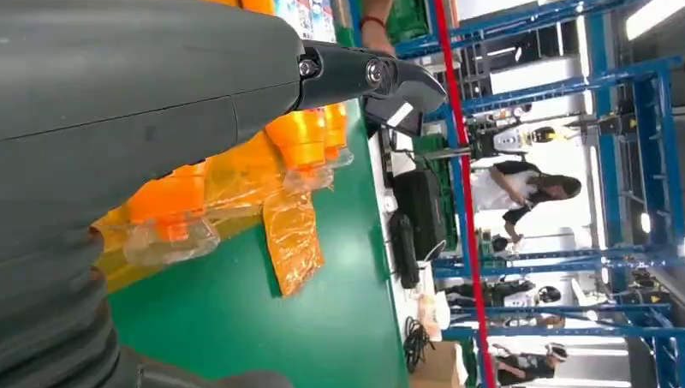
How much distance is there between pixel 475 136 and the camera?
13.242ft

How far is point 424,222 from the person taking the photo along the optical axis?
1025 millimetres

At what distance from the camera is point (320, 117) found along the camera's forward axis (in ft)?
1.517

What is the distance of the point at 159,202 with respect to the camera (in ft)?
0.890

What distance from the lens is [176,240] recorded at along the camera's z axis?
274 mm

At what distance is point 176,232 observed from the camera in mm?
274

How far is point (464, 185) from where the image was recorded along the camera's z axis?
250.2cm

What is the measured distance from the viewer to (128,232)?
0.924 ft

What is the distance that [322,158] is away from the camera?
0.468 m
